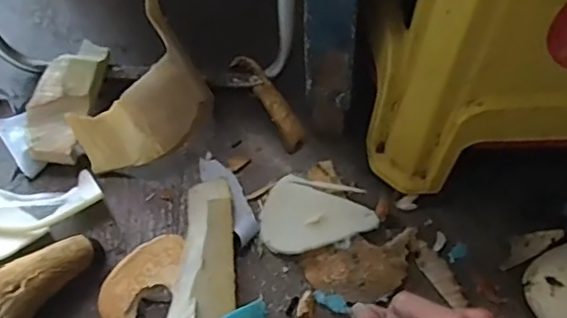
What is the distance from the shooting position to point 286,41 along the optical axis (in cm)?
73.4

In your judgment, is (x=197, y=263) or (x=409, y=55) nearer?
(x=409, y=55)

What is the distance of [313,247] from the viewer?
677 millimetres

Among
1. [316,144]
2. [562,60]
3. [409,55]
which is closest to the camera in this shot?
[562,60]

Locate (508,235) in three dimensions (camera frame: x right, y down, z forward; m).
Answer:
(0.265, 0.091, 0.690)

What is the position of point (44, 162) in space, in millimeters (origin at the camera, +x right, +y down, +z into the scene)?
(-311, 6, 755)

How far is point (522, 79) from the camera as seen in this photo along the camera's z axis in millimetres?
558

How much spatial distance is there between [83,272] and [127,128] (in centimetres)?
18.3

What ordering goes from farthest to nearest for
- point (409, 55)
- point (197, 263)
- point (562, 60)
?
point (197, 263)
point (409, 55)
point (562, 60)

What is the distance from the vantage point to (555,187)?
0.706 metres

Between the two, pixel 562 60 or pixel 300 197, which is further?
pixel 300 197

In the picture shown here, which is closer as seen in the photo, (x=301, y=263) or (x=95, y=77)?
(x=301, y=263)

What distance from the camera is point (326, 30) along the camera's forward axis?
0.610 meters

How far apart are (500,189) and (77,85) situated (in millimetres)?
547

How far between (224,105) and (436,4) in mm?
350

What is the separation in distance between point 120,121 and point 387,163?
12.95 inches

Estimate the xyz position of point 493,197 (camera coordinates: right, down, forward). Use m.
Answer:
(0.248, 0.047, 0.700)

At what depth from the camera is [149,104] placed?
71.0cm

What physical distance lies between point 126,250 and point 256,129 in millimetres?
229

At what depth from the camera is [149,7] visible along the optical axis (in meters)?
0.780

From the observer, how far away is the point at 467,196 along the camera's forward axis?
2.287 ft

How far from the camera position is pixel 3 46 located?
809 mm

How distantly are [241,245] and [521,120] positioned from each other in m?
0.332
